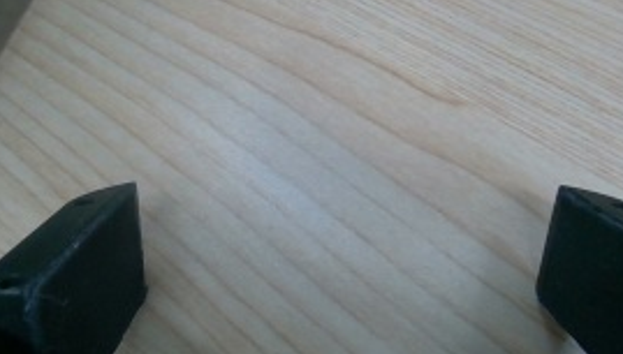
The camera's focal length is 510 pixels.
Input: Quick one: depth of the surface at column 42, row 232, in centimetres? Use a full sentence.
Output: The surface at column 42, row 232 is at a depth of 7.0 cm.
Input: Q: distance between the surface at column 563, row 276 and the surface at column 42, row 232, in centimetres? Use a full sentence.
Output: distance from the surface at column 563, row 276 to the surface at column 42, row 232 is roughly 8.2 cm
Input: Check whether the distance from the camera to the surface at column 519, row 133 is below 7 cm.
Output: No.
